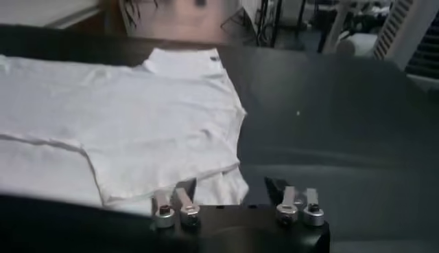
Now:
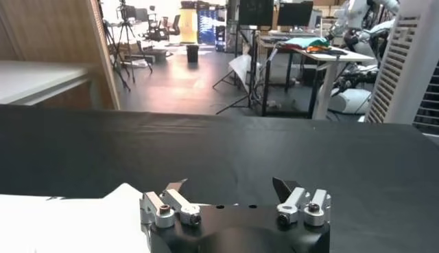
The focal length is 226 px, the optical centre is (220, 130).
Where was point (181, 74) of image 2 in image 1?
[188, 10]
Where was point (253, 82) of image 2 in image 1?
[262, 21]
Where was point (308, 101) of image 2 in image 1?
[316, 45]
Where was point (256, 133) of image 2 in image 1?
[259, 59]
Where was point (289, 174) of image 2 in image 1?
[280, 88]
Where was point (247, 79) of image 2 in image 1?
[257, 18]
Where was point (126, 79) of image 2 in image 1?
[131, 14]
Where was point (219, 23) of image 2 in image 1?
out of view
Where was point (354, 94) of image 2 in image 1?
[364, 39]
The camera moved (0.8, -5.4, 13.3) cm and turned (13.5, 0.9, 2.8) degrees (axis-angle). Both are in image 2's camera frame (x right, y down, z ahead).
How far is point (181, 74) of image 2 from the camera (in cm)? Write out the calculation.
In image 1: (188, 10)
Lens distortion: small
With the camera's turn undone = (188, 10) rotated by (-13.5, -0.9, -2.8) degrees = (183, 73)
Parallax in x = 183 − 181 = 2 px, too small to triangulate
Depth by eye ≈ 409.7 cm
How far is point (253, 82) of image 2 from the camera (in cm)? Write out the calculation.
In image 1: (262, 21)
Lens distortion: small
With the camera's turn undone = (262, 21) rotated by (-13.5, -0.9, -2.8) degrees = (251, 79)
Parallax in y = 79 − 82 = -3 px, too small to triangulate
Depth by eye ≈ 223.8 cm
